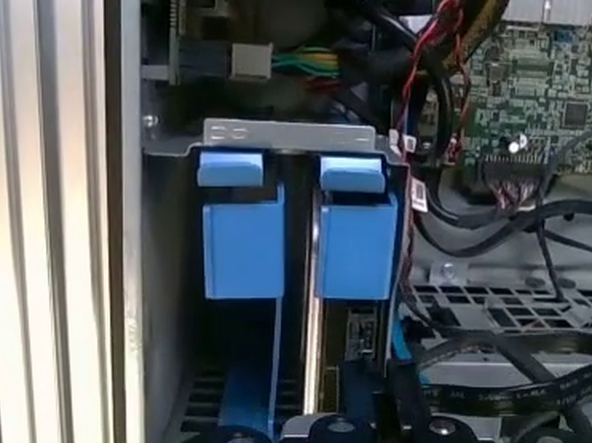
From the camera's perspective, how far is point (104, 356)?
13.46 inches

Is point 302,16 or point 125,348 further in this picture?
point 302,16

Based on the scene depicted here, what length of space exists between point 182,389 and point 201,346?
3.8 centimetres

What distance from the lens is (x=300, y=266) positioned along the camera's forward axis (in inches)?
7.26

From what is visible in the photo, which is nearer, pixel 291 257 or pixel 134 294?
pixel 134 294

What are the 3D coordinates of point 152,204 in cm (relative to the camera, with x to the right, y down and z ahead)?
(-3.6, -0.4, 16.3)

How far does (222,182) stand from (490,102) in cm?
18.1

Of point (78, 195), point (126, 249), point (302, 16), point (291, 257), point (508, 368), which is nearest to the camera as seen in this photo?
point (126, 249)

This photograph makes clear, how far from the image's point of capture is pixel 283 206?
0.551 feet

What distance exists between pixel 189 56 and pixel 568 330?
198 millimetres

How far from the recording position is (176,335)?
0.760 feet

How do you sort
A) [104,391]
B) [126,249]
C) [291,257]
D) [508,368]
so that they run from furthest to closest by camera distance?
[104,391]
[508,368]
[291,257]
[126,249]

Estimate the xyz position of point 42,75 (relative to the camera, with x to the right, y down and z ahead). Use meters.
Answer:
(-0.122, -0.071, 0.307)

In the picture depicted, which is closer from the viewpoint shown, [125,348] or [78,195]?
[125,348]

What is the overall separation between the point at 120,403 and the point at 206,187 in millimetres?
61

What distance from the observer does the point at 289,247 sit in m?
0.179

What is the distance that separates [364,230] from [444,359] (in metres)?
0.100

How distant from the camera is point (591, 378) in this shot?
9.33 inches

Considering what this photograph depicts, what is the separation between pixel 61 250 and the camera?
328 millimetres

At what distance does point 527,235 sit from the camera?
0.324 metres

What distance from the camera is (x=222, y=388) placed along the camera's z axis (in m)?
0.259

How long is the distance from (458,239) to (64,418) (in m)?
0.230

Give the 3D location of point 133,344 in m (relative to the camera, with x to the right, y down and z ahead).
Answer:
(-0.041, 0.031, 0.162)
